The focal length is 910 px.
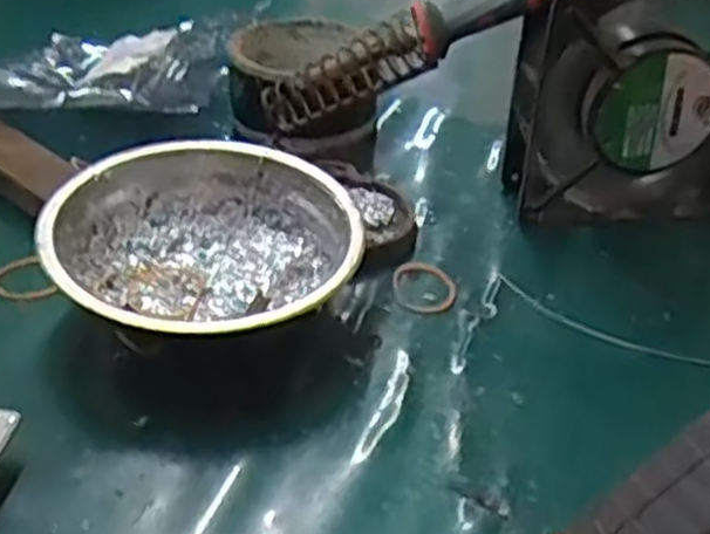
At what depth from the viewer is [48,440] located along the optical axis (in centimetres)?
33.5

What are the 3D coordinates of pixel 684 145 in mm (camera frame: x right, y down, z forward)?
(158, -58, 432)

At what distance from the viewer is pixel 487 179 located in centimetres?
48.3

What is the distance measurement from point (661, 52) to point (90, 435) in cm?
29.2

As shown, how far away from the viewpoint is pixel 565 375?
0.37m

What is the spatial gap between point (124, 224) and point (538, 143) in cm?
20.5

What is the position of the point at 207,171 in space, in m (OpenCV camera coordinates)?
(-0.069, -0.045, 0.428)

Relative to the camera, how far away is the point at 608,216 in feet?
1.50

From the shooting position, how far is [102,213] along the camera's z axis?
1.317ft

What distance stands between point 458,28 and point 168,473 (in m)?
0.24

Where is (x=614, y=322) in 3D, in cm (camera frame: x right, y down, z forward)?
(11.2, 2.4, 38.9)

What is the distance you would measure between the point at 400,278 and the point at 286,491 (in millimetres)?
131

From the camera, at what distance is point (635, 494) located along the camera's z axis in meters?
0.18

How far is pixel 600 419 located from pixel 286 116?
0.699 feet

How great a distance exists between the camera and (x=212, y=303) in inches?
14.70

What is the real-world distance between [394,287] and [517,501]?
126 mm

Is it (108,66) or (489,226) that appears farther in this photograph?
(108,66)

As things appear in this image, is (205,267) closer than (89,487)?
No

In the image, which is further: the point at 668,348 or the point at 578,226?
the point at 578,226

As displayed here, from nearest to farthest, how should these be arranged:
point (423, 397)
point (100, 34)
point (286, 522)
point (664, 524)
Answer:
point (664, 524)
point (286, 522)
point (423, 397)
point (100, 34)

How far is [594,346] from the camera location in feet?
1.25

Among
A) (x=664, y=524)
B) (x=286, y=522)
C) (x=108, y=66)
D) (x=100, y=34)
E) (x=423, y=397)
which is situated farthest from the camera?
(x=100, y=34)

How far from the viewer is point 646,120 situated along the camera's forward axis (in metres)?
0.42
